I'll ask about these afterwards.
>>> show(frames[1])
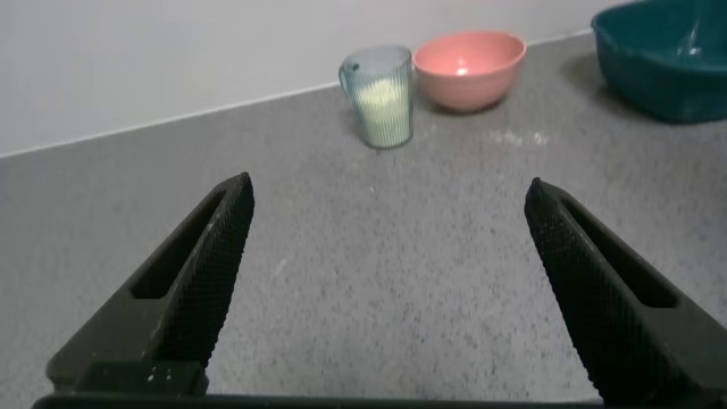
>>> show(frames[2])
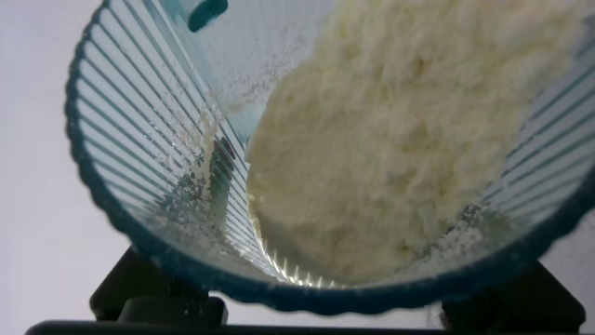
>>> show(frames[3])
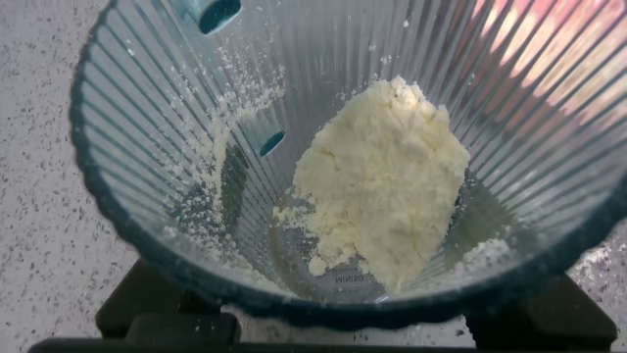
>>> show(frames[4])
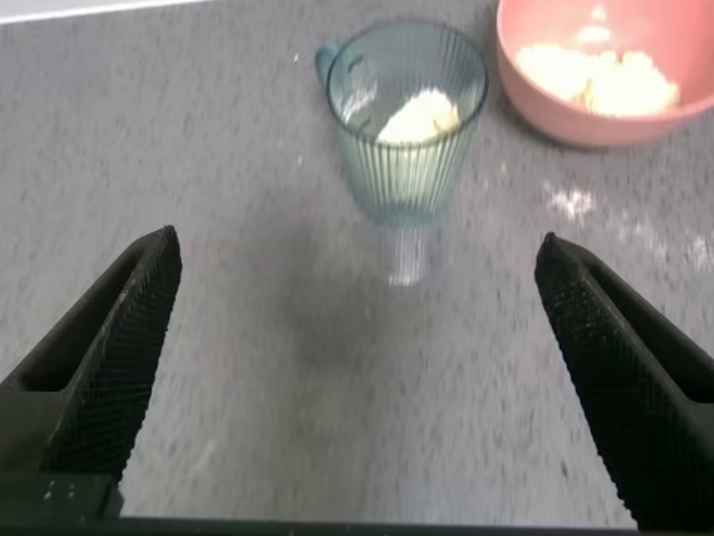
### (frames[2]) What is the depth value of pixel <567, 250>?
11.6 inches

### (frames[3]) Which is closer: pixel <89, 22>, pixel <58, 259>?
Pixel <58, 259>

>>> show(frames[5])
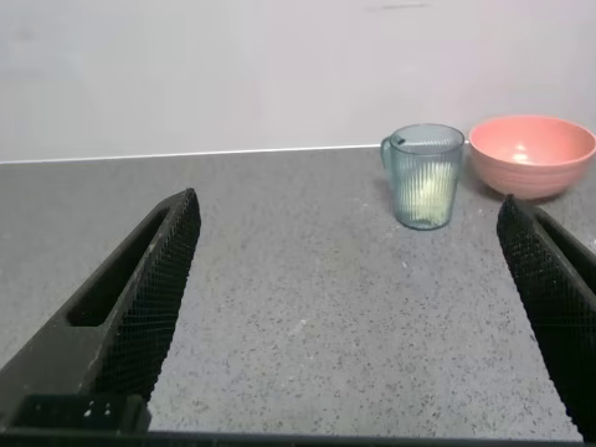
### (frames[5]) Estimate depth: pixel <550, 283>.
3.7 inches

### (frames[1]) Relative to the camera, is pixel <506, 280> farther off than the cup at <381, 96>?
No

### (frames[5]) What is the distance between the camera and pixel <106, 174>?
30.2 inches

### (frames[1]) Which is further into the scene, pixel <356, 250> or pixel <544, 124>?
Pixel <544, 124>

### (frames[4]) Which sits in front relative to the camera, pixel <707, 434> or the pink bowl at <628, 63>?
Pixel <707, 434>

